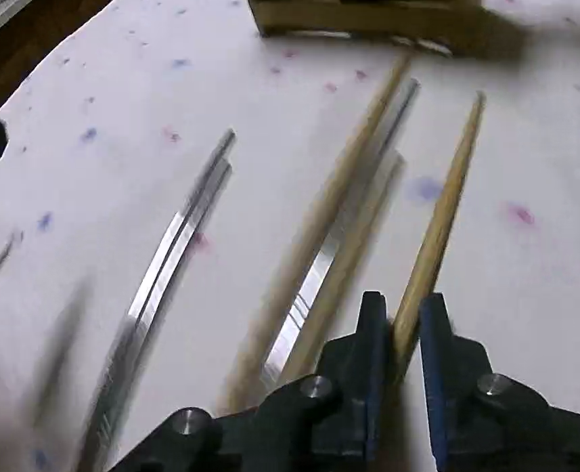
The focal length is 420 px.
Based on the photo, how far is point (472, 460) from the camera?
0.206ft

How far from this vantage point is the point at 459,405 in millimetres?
72

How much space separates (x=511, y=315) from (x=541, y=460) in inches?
2.63

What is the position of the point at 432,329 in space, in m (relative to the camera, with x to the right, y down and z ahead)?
(0.035, 0.024, 0.098)

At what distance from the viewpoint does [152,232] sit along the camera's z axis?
18.2cm

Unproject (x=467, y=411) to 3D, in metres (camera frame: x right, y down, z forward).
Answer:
(0.032, 0.035, 0.071)

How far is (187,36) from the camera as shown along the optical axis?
0.985 feet

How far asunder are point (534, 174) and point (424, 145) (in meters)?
0.047

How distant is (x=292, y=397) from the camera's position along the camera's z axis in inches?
3.18

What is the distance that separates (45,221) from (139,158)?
71mm

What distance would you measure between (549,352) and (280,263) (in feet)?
0.312

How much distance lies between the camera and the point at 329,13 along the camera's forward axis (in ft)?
0.726

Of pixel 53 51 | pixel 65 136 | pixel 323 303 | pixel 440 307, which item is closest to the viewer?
pixel 440 307

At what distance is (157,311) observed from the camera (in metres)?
0.157

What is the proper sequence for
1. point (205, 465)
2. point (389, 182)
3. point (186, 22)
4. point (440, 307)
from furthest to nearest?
point (186, 22), point (389, 182), point (440, 307), point (205, 465)

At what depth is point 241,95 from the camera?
8.78 inches

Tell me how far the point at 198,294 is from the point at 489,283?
103 mm

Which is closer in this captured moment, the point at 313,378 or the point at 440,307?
the point at 313,378

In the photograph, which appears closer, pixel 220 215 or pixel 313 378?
pixel 313 378

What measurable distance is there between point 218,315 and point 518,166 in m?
0.126

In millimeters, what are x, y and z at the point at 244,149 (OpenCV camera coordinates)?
(-22, -40, 194)

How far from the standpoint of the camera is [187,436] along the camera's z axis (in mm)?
74

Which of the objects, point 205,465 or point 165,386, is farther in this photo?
point 165,386
